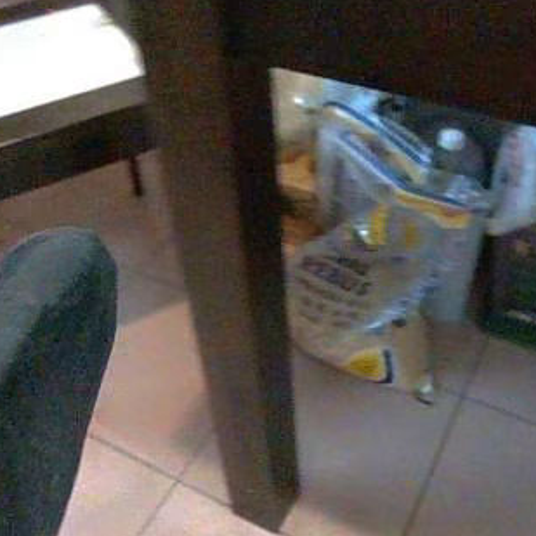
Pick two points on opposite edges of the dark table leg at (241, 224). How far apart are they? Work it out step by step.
Real size ≈ 7.9 cm
Endpoints: (177, 235), (278, 218)
Size in the image = √((278 - 177)² + (235 - 218)²) = 102 px
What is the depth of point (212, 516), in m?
0.852
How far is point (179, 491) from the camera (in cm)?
87.5
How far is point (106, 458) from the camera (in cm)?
91.1
